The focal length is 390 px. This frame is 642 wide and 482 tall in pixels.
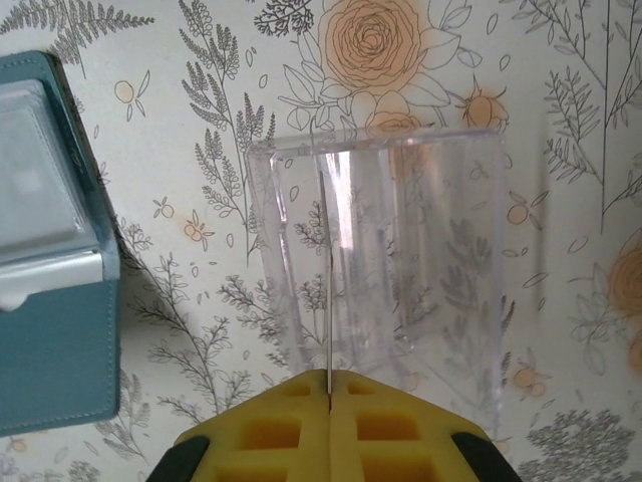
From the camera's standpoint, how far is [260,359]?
0.200 metres

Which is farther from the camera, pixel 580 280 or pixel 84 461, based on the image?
pixel 84 461

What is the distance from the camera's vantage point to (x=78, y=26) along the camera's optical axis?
0.506 feet

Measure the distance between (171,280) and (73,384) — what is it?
0.057m

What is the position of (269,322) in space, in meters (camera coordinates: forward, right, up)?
(0.194, -0.027, -0.041)

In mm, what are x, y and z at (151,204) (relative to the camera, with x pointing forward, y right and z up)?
(176, -77, 16)

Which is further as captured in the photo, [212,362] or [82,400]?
[212,362]

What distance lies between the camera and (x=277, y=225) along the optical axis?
0.179 meters

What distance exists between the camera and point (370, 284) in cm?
18.7

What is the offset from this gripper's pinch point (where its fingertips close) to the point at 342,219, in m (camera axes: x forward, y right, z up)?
(0.084, 0.007, 0.045)

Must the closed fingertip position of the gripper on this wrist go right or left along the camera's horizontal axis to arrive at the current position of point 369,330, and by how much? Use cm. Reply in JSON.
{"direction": "right", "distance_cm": 2.1}

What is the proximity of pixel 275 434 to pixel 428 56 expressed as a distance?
14.8 cm

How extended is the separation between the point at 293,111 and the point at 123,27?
0.244 feet

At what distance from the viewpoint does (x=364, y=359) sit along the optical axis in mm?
199

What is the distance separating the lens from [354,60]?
0.158 meters

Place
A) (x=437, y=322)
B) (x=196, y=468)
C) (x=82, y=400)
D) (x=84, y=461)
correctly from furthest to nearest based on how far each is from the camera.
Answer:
(x=84, y=461) > (x=437, y=322) > (x=82, y=400) > (x=196, y=468)

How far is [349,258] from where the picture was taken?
0.599 feet

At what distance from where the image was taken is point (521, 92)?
0.530 ft

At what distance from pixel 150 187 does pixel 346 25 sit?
0.352 ft

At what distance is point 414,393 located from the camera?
0.676 ft

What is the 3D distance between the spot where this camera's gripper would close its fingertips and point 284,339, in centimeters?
10.6

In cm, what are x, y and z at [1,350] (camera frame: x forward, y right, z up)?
(16.4, -13.7, -4.7)

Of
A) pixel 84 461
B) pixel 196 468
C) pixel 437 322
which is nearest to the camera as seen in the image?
pixel 196 468

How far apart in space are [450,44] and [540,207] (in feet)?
0.267

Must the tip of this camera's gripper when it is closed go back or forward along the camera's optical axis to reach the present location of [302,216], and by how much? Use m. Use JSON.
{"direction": "forward", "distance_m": 0.084}

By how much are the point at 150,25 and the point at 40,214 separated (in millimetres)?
91

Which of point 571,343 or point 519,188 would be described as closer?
point 519,188
